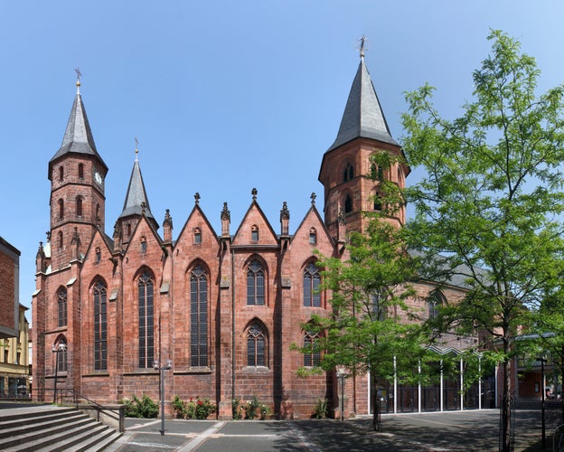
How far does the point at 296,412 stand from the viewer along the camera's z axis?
102 feet

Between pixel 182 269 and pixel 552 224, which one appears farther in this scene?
pixel 182 269

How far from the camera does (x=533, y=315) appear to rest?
13500 millimetres

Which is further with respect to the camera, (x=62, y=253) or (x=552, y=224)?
(x=62, y=253)

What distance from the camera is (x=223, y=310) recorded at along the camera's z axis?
105 ft

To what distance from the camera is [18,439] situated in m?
13.3

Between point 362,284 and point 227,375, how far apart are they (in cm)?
1274

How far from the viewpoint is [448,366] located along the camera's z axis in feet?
49.1

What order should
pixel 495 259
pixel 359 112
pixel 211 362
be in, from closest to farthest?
pixel 495 259 < pixel 211 362 < pixel 359 112

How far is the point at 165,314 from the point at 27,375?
40.3m

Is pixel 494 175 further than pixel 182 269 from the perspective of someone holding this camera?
No

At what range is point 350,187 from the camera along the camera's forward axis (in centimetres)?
3841

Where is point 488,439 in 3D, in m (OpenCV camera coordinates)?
(8.58, 8.88, 20.83)

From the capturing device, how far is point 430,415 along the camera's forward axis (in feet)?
113

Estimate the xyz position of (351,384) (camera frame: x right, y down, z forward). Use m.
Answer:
(4.41, 10.11, 31.95)

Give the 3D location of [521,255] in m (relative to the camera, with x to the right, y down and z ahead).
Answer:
(6.37, 0.78, 13.30)

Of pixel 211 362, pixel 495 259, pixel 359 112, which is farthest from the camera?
pixel 359 112

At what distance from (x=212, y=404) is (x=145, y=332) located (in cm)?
704

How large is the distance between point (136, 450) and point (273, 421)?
42.8ft

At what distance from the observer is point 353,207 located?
124ft

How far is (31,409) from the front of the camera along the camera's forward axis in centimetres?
1850

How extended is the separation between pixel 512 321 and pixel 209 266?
73.7 feet

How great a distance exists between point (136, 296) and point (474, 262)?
87.5 ft
